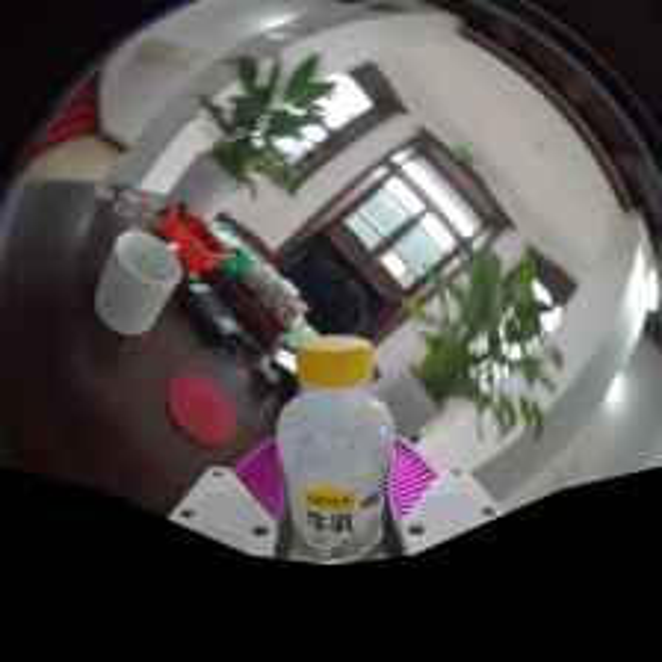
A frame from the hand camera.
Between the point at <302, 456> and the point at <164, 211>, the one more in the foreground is the point at <302, 456>.
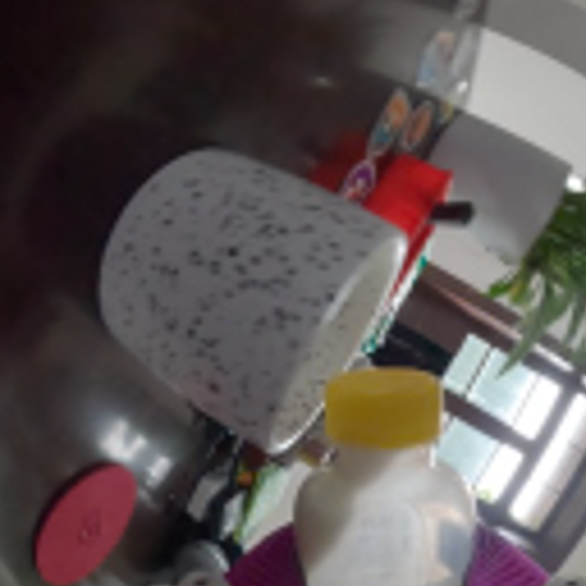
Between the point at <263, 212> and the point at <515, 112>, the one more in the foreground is the point at <263, 212>.
